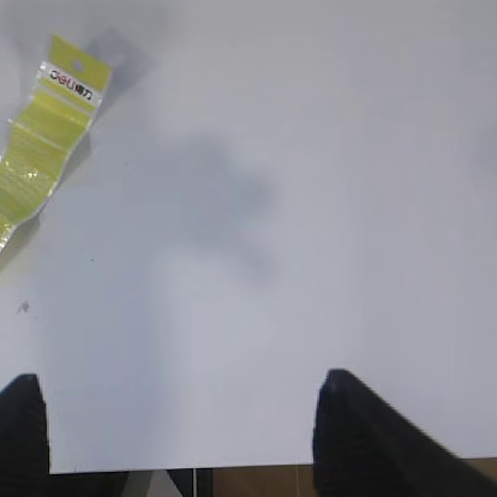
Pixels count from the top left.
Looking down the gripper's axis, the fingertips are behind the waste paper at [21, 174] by 9.4 inches.
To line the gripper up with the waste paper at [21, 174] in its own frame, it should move 3.4 inches left and 0.8 inches down.
